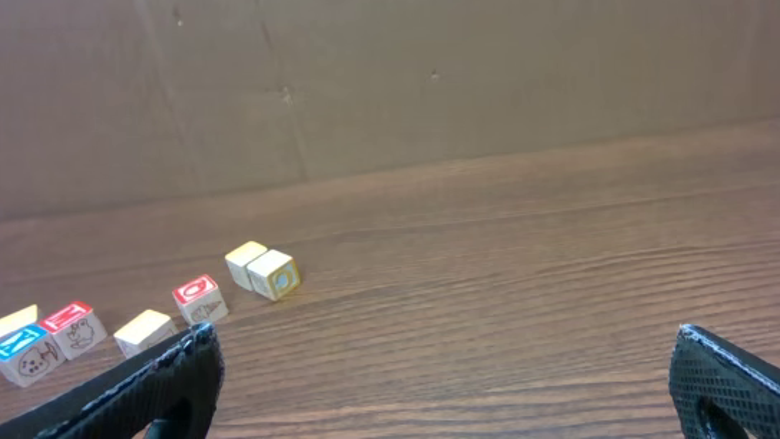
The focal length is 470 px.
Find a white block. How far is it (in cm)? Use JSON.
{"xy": [25, 355], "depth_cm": 35.2}
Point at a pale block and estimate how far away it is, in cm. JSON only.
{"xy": [72, 324], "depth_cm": 37.4}
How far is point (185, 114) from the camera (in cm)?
60.2
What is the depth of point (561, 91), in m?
0.606
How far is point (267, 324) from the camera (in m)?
0.384
